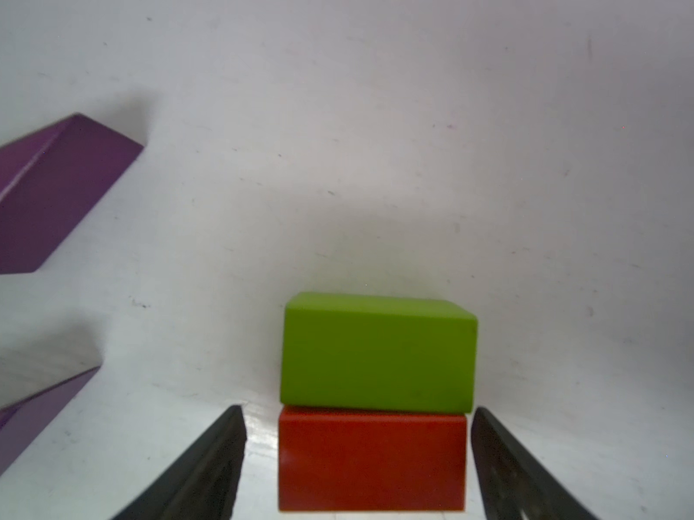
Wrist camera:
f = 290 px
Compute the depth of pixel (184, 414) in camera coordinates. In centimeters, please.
It's roughly 11.8 centimeters from the lens.
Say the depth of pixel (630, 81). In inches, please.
Maybe 4.7 inches.
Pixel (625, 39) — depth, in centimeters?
Estimated at 12.0 centimeters.
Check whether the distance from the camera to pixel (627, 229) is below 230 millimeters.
yes
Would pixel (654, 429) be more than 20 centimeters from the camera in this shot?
no
